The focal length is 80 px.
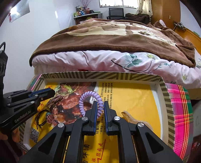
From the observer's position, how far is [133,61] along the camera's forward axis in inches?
12.26

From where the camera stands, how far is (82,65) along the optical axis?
14.94 inches

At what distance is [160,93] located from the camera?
0.442 feet

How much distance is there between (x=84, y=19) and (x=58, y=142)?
8.378 ft

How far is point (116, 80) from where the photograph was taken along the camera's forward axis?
16.8 centimetres

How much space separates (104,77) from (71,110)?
10.1cm

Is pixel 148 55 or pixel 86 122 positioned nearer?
pixel 86 122

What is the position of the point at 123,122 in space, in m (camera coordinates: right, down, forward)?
(0.023, 0.037, 0.066)

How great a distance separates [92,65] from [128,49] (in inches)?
8.21

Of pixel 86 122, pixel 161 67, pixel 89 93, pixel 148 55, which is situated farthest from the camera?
pixel 148 55

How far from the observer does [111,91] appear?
16.6 centimetres

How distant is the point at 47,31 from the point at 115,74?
64.72 inches

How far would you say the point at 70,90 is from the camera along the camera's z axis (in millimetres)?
179

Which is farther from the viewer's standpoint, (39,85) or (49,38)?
(49,38)

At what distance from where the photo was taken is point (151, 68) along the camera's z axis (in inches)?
11.21

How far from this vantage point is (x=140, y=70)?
30.4 cm

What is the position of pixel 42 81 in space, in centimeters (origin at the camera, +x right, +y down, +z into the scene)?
(-17.8, -1.0, 19.2)
